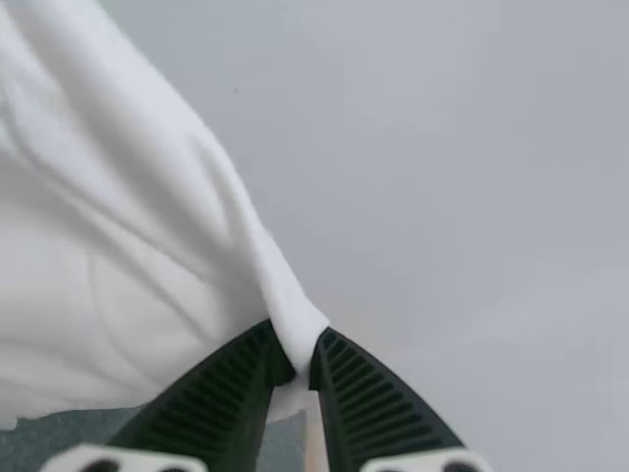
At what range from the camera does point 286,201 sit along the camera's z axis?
0.437 metres

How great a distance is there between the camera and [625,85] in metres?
0.331

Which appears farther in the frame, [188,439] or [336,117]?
[336,117]

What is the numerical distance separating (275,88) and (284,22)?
53 mm

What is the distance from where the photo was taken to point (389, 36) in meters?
0.372

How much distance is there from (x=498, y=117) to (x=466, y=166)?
4.8 centimetres

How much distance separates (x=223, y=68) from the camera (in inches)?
15.29

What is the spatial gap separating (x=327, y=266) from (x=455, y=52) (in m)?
0.227

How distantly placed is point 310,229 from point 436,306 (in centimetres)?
14.8

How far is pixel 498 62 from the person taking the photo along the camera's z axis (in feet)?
1.166

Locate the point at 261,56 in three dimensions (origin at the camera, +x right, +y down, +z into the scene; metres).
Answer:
(-0.042, -0.152, 0.387)

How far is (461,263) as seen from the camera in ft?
1.393

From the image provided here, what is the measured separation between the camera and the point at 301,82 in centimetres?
39.2

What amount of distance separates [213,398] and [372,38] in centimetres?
35.1

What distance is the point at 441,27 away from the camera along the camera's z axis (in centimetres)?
35.8

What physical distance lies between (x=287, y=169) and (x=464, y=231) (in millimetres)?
176

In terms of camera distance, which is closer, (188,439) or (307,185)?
(188,439)

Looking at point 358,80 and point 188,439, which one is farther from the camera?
point 358,80

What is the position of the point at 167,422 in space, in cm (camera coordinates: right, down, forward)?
(-2.7, 3.6, 8.4)

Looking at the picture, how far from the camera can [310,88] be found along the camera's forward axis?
0.394 metres

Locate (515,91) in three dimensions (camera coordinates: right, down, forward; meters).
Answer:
(0.165, -0.113, 0.361)
